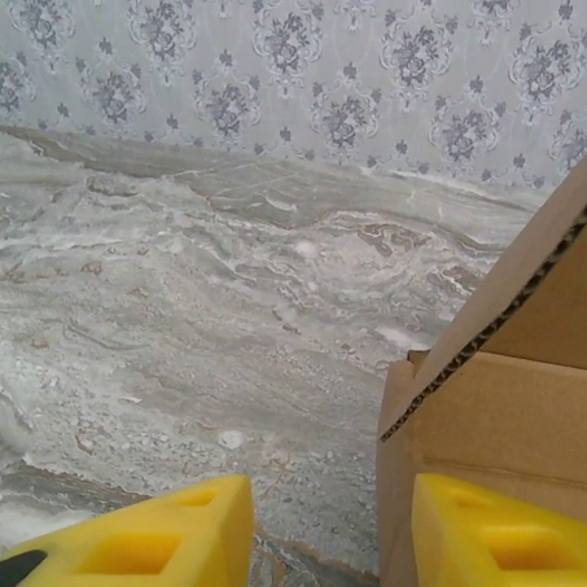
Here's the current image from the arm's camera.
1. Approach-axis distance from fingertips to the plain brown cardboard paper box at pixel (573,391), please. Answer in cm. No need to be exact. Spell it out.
eight centimetres
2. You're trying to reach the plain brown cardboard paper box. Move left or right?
right
